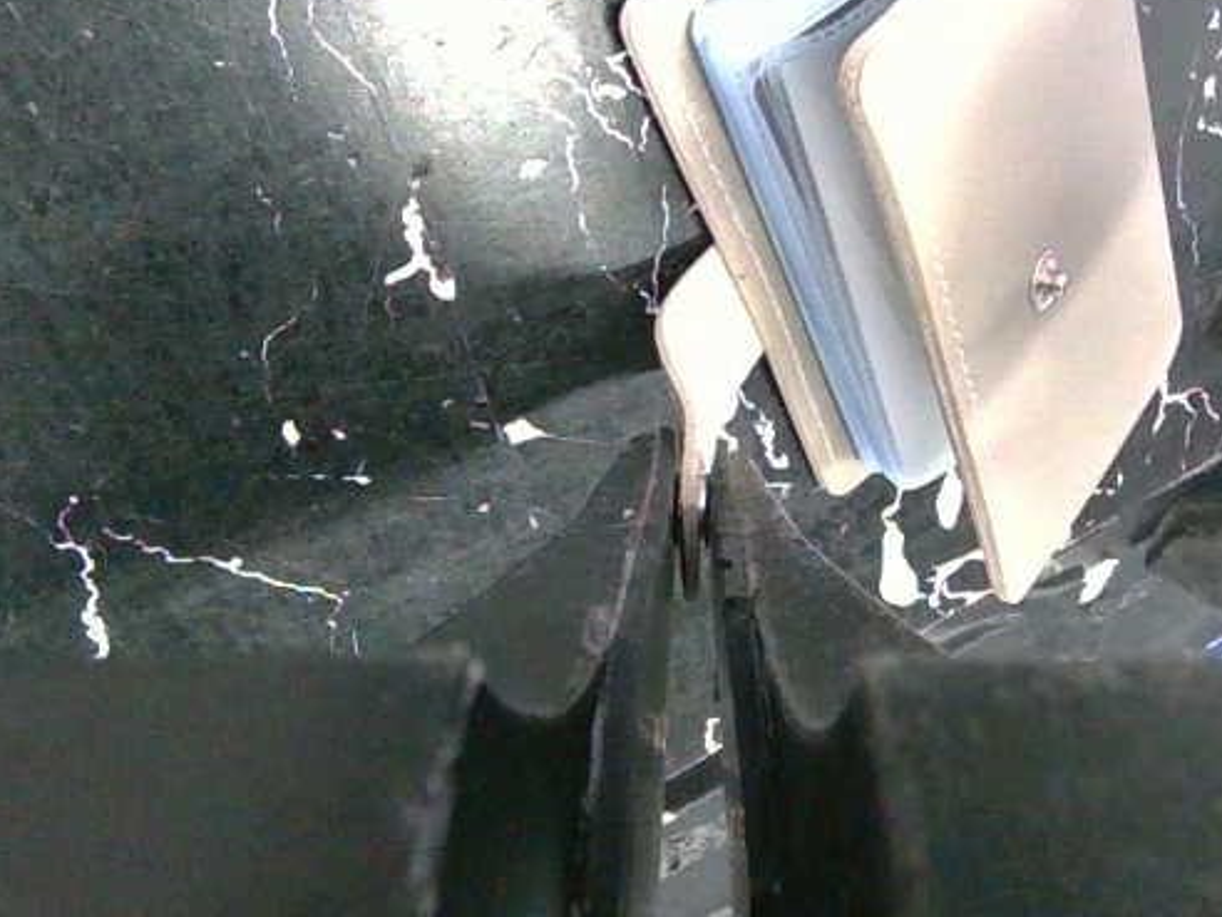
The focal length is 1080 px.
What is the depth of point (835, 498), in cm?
21.0
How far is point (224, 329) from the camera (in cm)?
14.1
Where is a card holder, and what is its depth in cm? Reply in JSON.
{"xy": [890, 45], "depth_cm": 12.1}
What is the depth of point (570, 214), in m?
0.157
